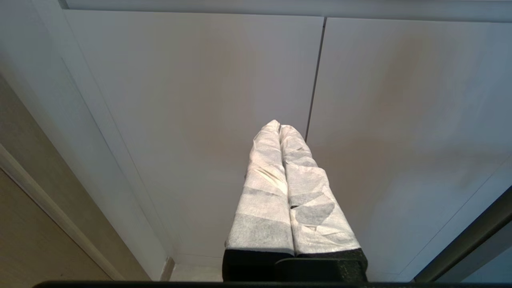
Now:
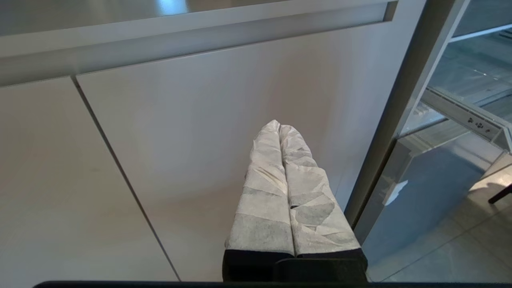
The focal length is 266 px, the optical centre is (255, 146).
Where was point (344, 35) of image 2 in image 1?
[445, 24]
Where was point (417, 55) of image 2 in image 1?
out of view
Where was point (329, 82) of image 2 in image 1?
[420, 70]
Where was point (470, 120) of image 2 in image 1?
out of view
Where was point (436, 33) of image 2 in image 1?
out of view
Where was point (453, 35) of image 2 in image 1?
out of view
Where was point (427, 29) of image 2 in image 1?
out of view
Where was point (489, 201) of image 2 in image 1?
out of view
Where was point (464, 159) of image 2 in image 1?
out of view
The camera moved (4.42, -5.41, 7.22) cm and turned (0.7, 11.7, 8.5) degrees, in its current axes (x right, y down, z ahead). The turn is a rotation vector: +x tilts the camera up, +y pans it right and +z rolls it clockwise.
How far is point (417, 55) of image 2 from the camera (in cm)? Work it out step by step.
Same point in image 1: out of view, so can't triangulate
Depth ≈ 48.7 cm
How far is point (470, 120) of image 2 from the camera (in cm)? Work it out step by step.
Same point in image 1: out of view, so can't triangulate
Depth ≈ 50.9 cm
